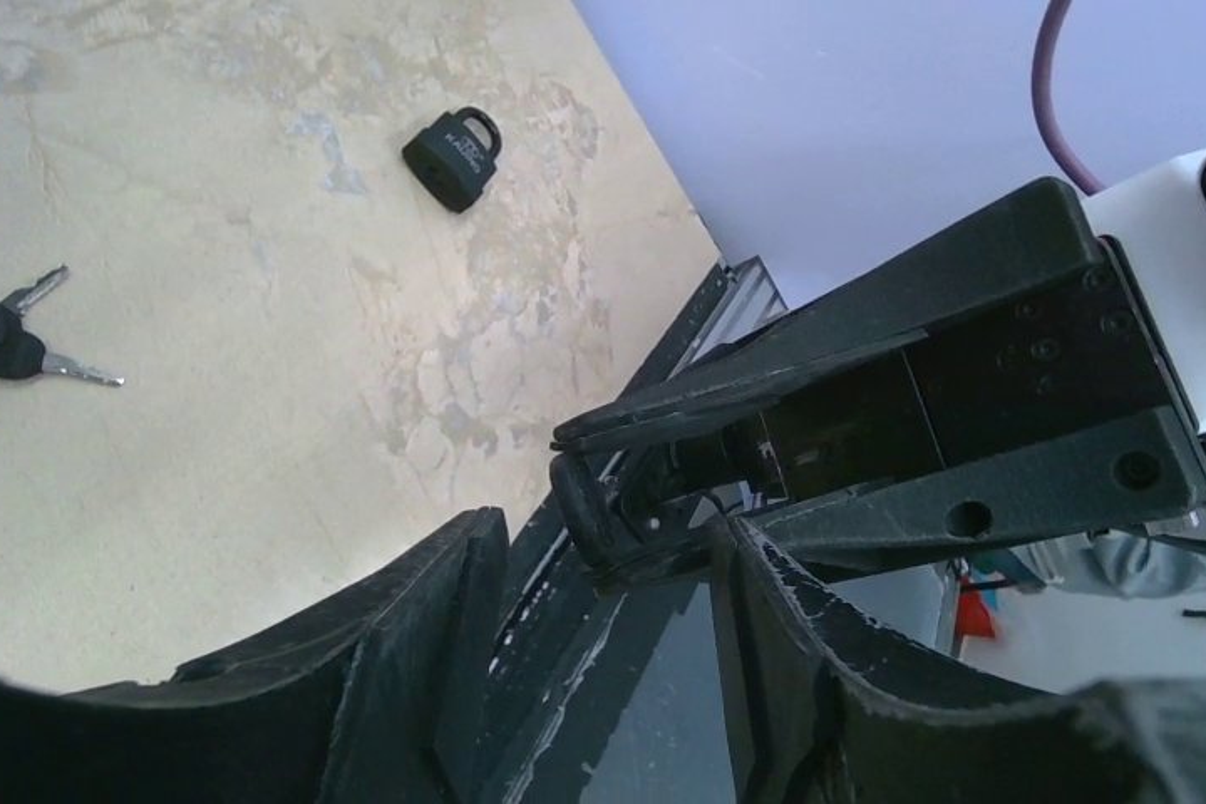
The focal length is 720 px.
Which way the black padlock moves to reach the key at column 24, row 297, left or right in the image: left.
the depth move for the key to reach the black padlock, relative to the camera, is farther
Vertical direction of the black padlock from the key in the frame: up
